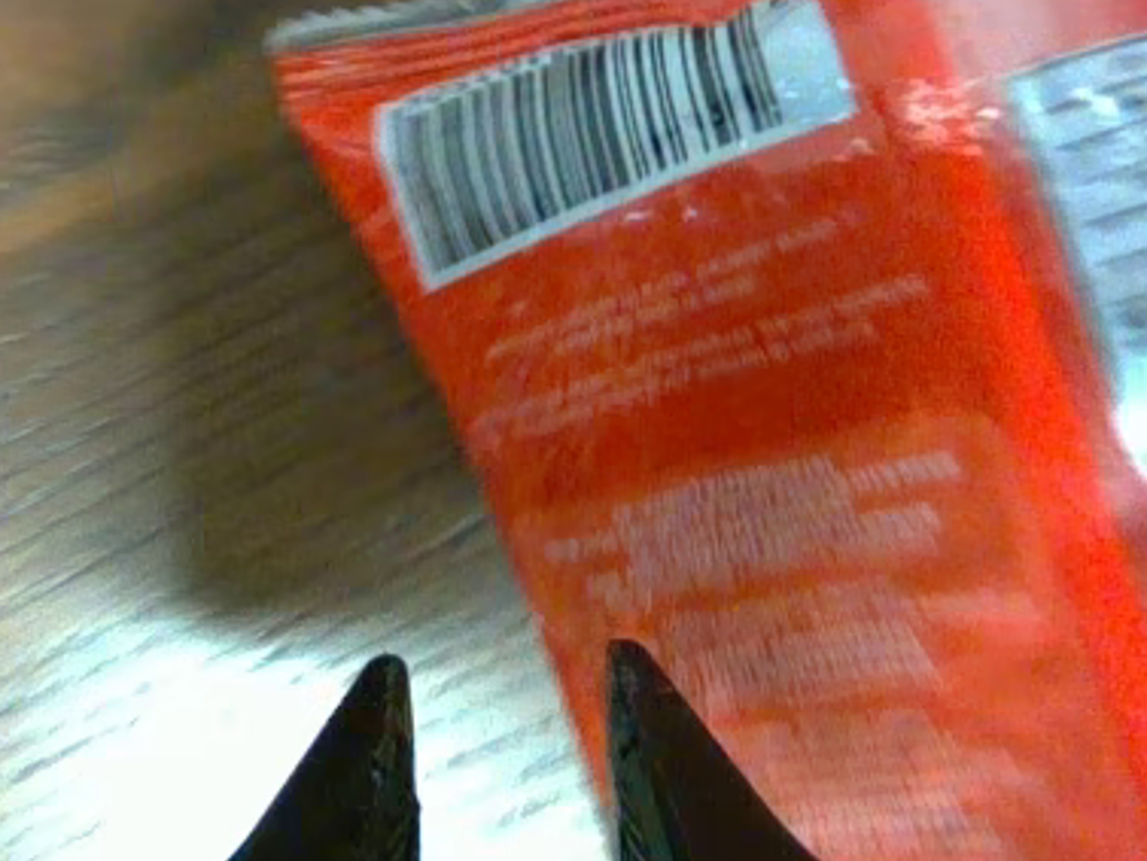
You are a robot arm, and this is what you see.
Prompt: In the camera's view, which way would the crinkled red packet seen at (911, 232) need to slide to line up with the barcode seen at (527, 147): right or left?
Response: left

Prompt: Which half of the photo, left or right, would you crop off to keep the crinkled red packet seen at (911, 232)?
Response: left

